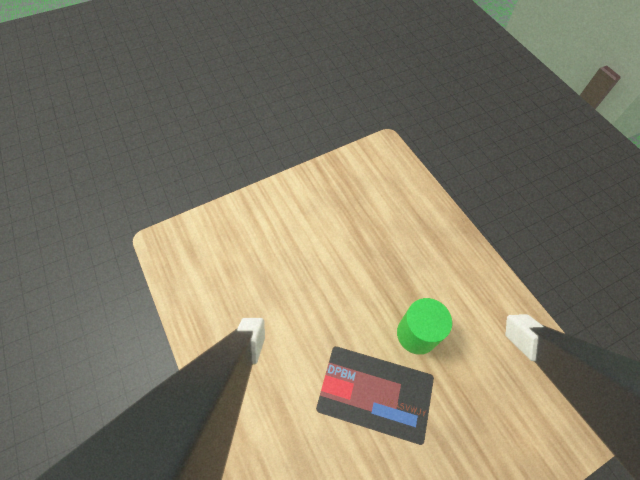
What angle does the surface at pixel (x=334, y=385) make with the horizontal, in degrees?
0°
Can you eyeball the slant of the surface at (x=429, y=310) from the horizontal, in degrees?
0°
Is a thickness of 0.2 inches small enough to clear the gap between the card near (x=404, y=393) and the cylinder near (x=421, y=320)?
yes
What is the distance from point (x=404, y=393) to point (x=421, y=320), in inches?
2.5 inches
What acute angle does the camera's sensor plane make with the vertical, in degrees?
62°
